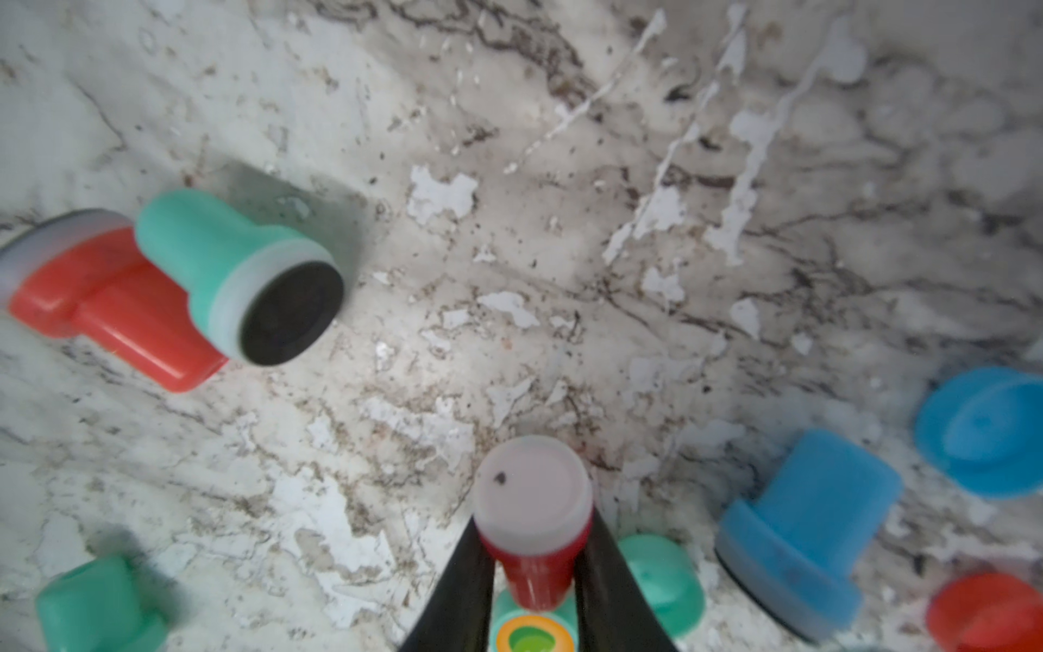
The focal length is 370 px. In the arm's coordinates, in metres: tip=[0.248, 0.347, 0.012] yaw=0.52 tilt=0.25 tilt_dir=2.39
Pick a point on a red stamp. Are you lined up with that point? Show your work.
Red stamp: at (535, 569)
Going straight down, the gripper lands at: (526, 532)
Error right in the image ≈ 0.004 m
Error up in the image ≈ 0.008 m (measured in the arm's xy plane; from this camera angle, the point appears below the landing spot)
Image right, in the arm's axes = (cos(yaw), sin(yaw)) = (cos(0.52), sin(0.52)) = (0.868, 0.497)
Image up, in the arm's axes = (-sin(yaw), cos(yaw)) = (-0.497, 0.868)
Move = error right * image right + error up * image up = 0.004 * (0.868, 0.497) + 0.008 * (-0.497, 0.868) = (-0.001, 0.009) m
Goal = tip + move = (0.248, 0.347) + (-0.001, 0.009) = (0.247, 0.356) m
Distance to move = sqrt((-0.001)^2 + 0.009^2) = 0.009 m
Lined up (within 0.02 m)? 0.009 < 0.02, so yes
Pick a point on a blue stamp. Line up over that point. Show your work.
Blue stamp: at (812, 531)
Going straight down, the gripper lands at: (526, 532)
Error right in the image ≈ 0.059 m
Error up in the image ≈ 0.017 m
Image right, in the arm's axes = (cos(yaw), sin(yaw)) = (cos(0.52), sin(0.52)) = (0.868, 0.497)
Image up, in the arm's axes = (-sin(yaw), cos(yaw)) = (-0.497, 0.868)
Move = error right * image right + error up * image up = 0.059 * (0.868, 0.497) + 0.017 * (-0.497, 0.868) = (0.043, 0.044) m
Goal = tip + move = (0.248, 0.347) + (0.043, 0.044) = (0.291, 0.391) m
Distance to move = sqrt(0.043^2 + 0.044^2) = 0.062 m
Lined up before the move (within 0.02 m)? 0.062 >= 0.02, so no
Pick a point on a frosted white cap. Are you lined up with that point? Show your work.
Frosted white cap: at (533, 497)
Going straight down, the gripper lands at: (526, 532)
Error right in the image ≈ 0.002 m
Error up in the image ≈ 0.020 m
Image right, in the arm's axes = (cos(yaw), sin(yaw)) = (cos(0.52), sin(0.52)) = (0.868, 0.497)
Image up, in the arm's axes = (-sin(yaw), cos(yaw)) = (-0.497, 0.868)
Move = error right * image right + error up * image up = 0.002 * (0.868, 0.497) + 0.020 * (-0.497, 0.868) = (-0.008, 0.018) m
Goal = tip + move = (0.248, 0.347) + (-0.008, 0.018) = (0.240, 0.365) m
Distance to move = sqrt((-0.008)^2 + 0.018^2) = 0.01970 m
Lined up (within 0.02 m)? 0.01970 < 0.02, so yes
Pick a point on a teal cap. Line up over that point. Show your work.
Teal cap: at (669, 581)
Going straight down, the gripper lands at: (526, 532)
Error right in the image ≈ 0.037 m
Error up in the image ≈ -0.011 m
Image right, in the arm's axes = (cos(yaw), sin(yaw)) = (cos(0.52), sin(0.52)) = (0.868, 0.497)
Image up, in the arm's axes = (-sin(yaw), cos(yaw)) = (-0.497, 0.868)
Move = error right * image right + error up * image up = 0.037 * (0.868, 0.497) + (-0.011) * (-0.497, 0.868) = (0.038, 0.009) m
Goal = tip + move = (0.248, 0.347) + (0.038, 0.009) = (0.286, 0.356) m
Distance to move = sqrt(0.038^2 + 0.009^2) = 0.039 m
Lined up before the move (within 0.02 m)? 0.039 >= 0.02, so no
